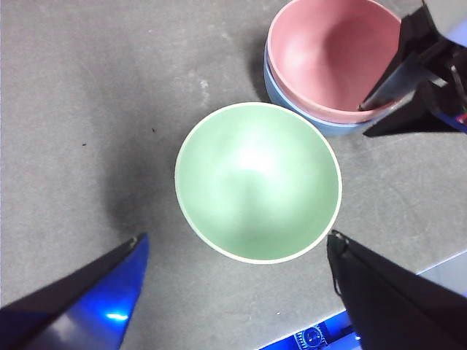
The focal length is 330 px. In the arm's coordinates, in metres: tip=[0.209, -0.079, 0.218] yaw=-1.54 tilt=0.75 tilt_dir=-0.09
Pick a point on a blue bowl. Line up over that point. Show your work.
Blue bowl: pixel (344, 130)
Going straight down, the gripper lands at: (216, 283)
Offset right in the image: about 0.124 m
Offset up in the image: about 0.144 m
Image right, in the arm's axes = (cos(yaw), sin(yaw)) = (cos(-1.54), sin(-1.54)) = (0.031, -1.000)
Image up, in the arm's axes = (-sin(yaw), cos(yaw)) = (1.000, 0.031)
Move = offset right * image right + offset up * image up = 0.124 * (0.031, -1.000) + 0.144 * (1.000, 0.031) = (0.148, -0.120) m
New position = tip + move = (0.209, -0.079) + (0.148, -0.120) = (0.357, -0.199) m
Distance to move = sqrt(0.148^2 + (-0.120)^2) = 0.191 m
Lined up before moving (within 0.02 m)? 0.191 >= 0.02, so no
